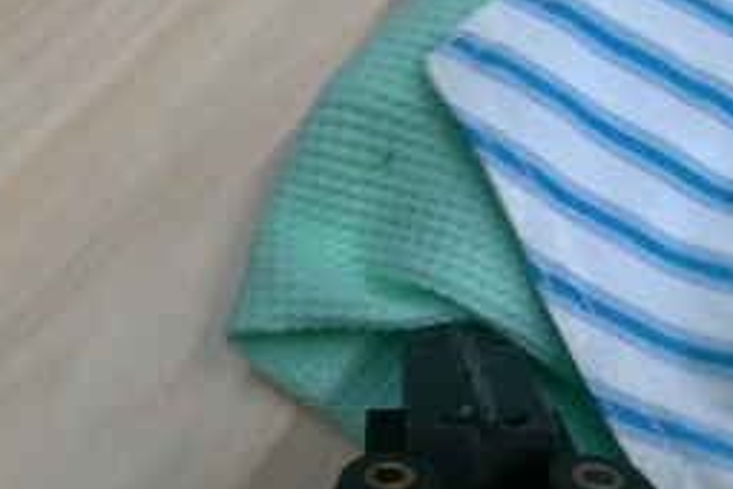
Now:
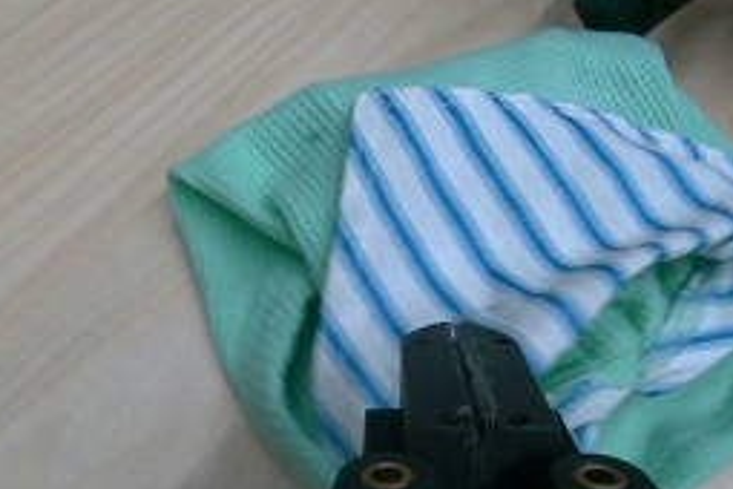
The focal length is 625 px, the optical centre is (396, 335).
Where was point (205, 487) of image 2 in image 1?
[256, 436]
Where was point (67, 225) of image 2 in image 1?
[73, 99]
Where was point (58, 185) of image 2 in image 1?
[60, 47]
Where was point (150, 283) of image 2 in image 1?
[179, 172]
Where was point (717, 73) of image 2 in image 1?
out of view
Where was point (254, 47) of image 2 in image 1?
out of view
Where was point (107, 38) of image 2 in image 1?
out of view
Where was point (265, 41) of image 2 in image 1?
out of view
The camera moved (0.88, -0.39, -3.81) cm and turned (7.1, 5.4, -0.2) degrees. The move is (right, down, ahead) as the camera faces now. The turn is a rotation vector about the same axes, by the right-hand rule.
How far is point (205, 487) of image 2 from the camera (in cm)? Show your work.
In image 1: (256, 436)
Lens distortion: small
With the camera's turn undone = (256, 436) rotated by (-7.1, -5.4, 0.2) degrees = (187, 521)
Shift in y = 521 − 487 = 34 px
Pixels from centre = 521 − 335 = 186 px
Depth = (focal length × move down − pixels from centre × move ahead) / shift = (625 × (-0.39) − 186 × (-3.81)) / 34 = (-243.75 − (-708.66)) / 34 = 464.91 / 34 = 13.7 cm
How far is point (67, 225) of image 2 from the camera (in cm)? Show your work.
In image 1: (73, 99)
Lens distortion: small
With the camera's turn undone = (73, 99) rotated by (-7.1, -5.4, 0.2) degrees = (10, 173)
Shift in x = 10 − 67 = -57 px
Pixels from centre = 10 − 396 = -386 px
Depth = (focal length × move right − pixels from centre × move ahead) / shift = (625 × 0.88 − (-386) × (-3.81)) / (-57) = (550 − 1470.66) / (-57) = -920.66 / (-57) = 16.2 cm
